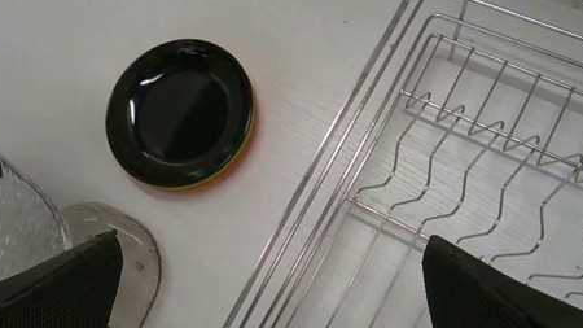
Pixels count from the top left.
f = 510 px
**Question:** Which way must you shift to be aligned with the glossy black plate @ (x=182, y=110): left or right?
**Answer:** left

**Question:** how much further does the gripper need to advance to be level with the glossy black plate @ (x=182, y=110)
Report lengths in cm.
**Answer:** 29.4 cm

